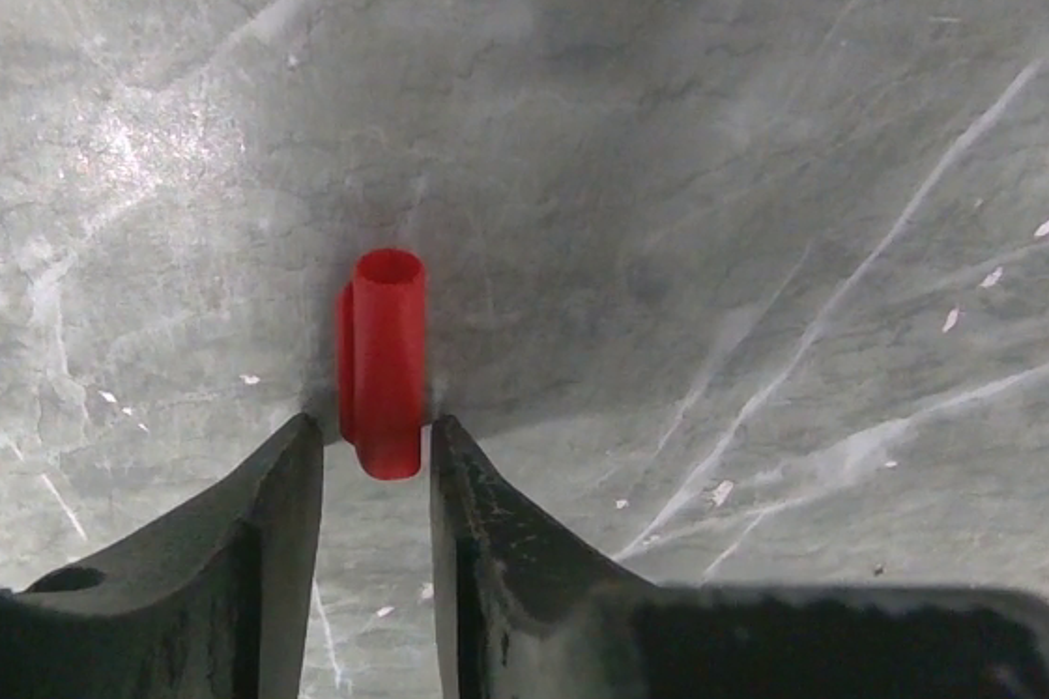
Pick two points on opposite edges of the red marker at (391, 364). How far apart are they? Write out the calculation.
True span ≈ 1.5 cm
Edges: (337, 364), (423, 364)
Span in pixels = 423 - 337 = 86 px
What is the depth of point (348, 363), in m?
0.136
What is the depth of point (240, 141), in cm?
11.5
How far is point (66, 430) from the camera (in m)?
0.152
